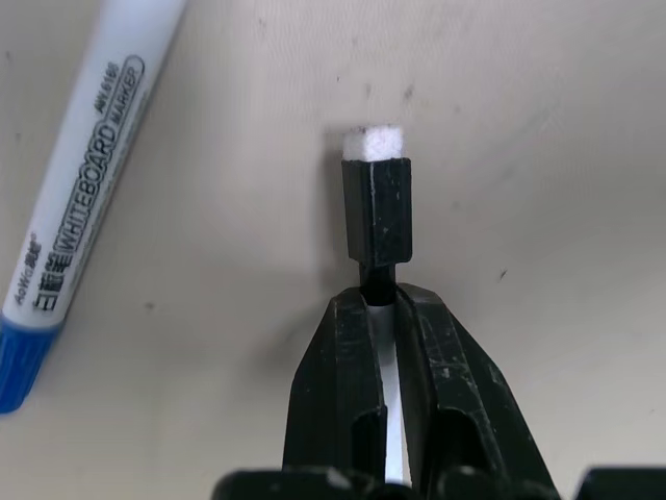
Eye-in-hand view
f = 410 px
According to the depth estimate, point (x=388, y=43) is 85 mm from the camera.
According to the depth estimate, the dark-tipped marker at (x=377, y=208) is 80 mm from the camera.
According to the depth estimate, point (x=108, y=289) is 99 mm from the camera.
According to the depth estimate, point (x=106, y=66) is 73 mm from the camera.
